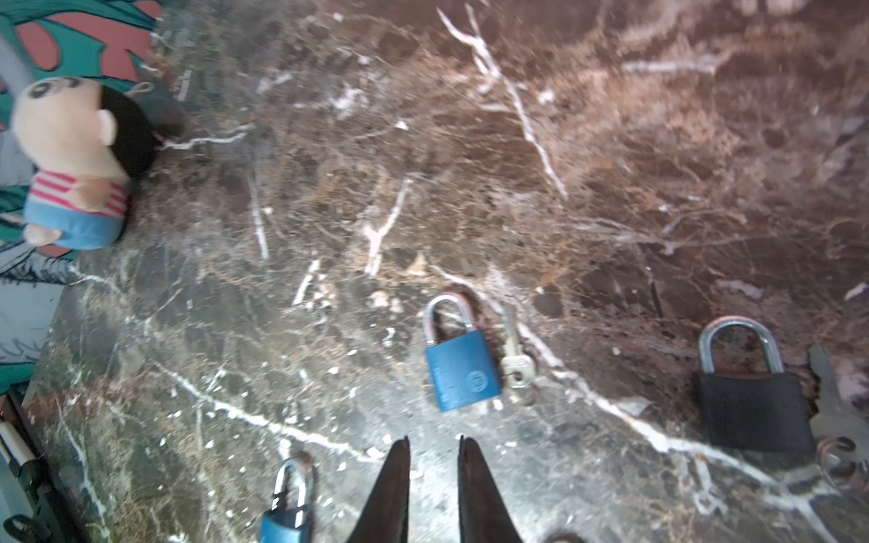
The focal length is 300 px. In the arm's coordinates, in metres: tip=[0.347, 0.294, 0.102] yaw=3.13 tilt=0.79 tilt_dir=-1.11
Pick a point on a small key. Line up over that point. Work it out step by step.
Small key: at (514, 358)
Spot straight below the gripper: (492, 408)
Gap right in the image ≈ 0.015 m
Gap up in the image ≈ 0.026 m
Image right, in the arm's axes = (cos(yaw), sin(yaw)) = (cos(3.13), sin(3.13)) = (-1.000, 0.012)
Image up, in the arm's axes = (-sin(yaw), cos(yaw)) = (-0.012, -1.000)
Move = gap right * image right + gap up * image up = 0.015 * (-1.000, 0.012) + 0.026 * (-0.012, -1.000) = (-0.015, -0.026) m
Goal = tip + move = (0.347, 0.294) + (-0.015, -0.026) = (0.332, 0.268) m
Length of the move = sqrt((-0.015)^2 + (-0.026)^2) = 0.030 m
Already lined up (within 0.02 m)? 0.030 >= 0.02, so no
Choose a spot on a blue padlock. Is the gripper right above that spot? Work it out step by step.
Blue padlock: at (462, 372)
Spot straight below the gripper: (492, 408)
Gap right in the image ≈ -0.012 m
Gap up in the image ≈ 0.020 m
Image right, in the arm's axes = (cos(yaw), sin(yaw)) = (cos(3.13), sin(3.13)) = (-1.000, 0.012)
Image up, in the arm's axes = (-sin(yaw), cos(yaw)) = (-0.012, -1.000)
Move = gap right * image right + gap up * image up = -0.012 * (-1.000, 0.012) + 0.020 * (-0.012, -1.000) = (0.012, -0.020) m
Goal = tip + move = (0.347, 0.294) + (0.012, -0.020) = (0.359, 0.274) m
Length of the move = sqrt(0.012^2 + (-0.020)^2) = 0.023 m
Lined up (within 0.02 m)? 0.023 >= 0.02, so no
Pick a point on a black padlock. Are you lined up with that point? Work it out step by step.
Black padlock: at (752, 408)
Spot straight below the gripper: (492, 408)
Gap right in the image ≈ 0.107 m
Gap up in the image ≈ 0.009 m
Image right, in the arm's axes = (cos(yaw), sin(yaw)) = (cos(3.13), sin(3.13)) = (-1.000, 0.012)
Image up, in the arm's axes = (-sin(yaw), cos(yaw)) = (-0.012, -1.000)
Move = gap right * image right + gap up * image up = 0.107 * (-1.000, 0.012) + 0.009 * (-0.012, -1.000) = (-0.107, -0.008) m
Goal = tip + move = (0.347, 0.294) + (-0.107, -0.008) = (0.240, 0.286) m
Length of the move = sqrt((-0.107)^2 + (-0.008)^2) = 0.107 m
Lined up (within 0.02 m)? 0.107 >= 0.02, so no
